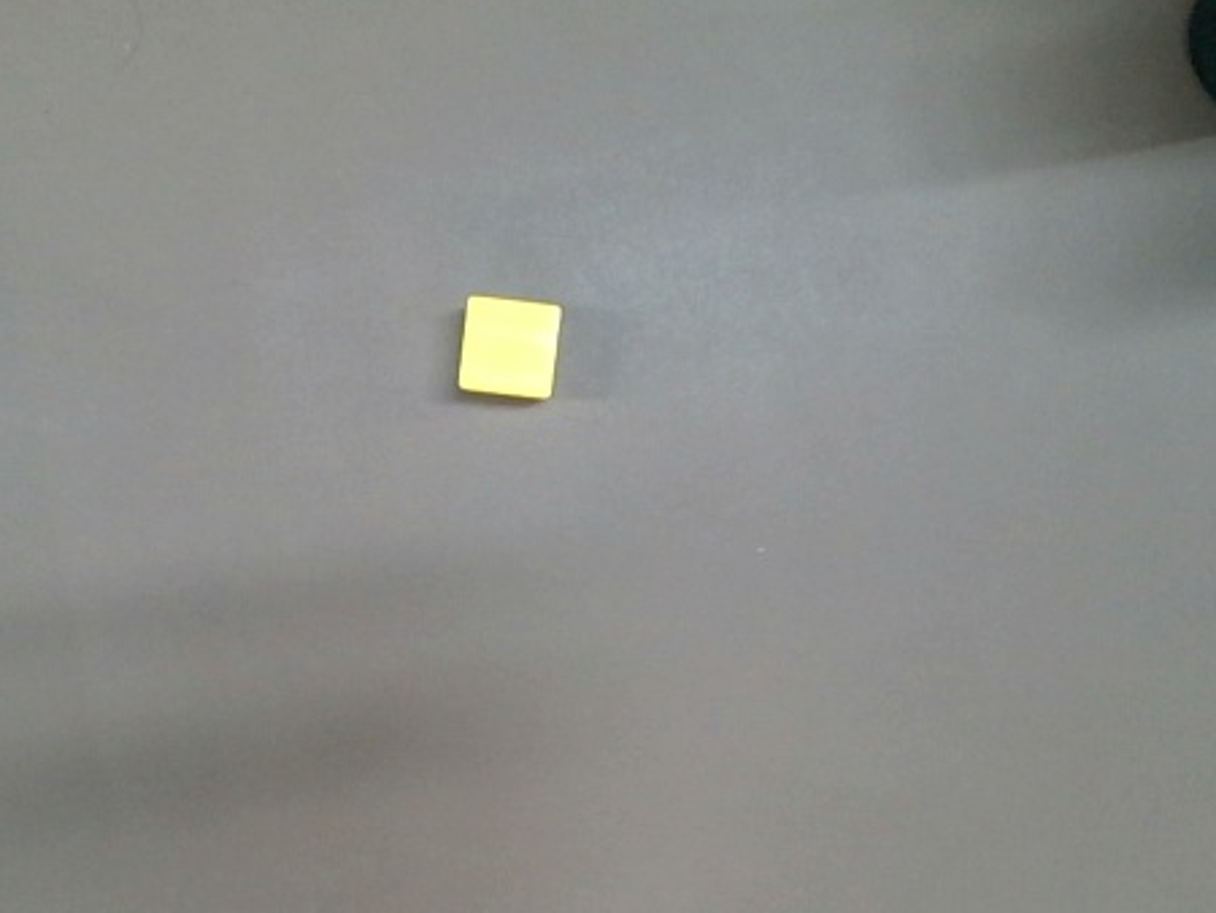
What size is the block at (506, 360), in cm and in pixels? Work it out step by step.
True size ≈ 5.4 cm
Opposite edges: (503, 399), (513, 297)
Size in pixels = √((513 - 503)² + (399 - 297)²) = 102 px
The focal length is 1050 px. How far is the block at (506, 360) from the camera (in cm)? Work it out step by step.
Distance from the camera = focal length × true size / size in pixels = 1050 × 5.4 / 102 = 55.6 cm
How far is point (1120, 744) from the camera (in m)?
0.633
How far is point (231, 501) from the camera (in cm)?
61.5
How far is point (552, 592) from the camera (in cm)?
62.2
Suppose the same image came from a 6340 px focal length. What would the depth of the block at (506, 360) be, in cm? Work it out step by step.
Distance from the camera = focal length × true size / size in pixels = 6340 × 5.4 / 102 = 335.6 cm
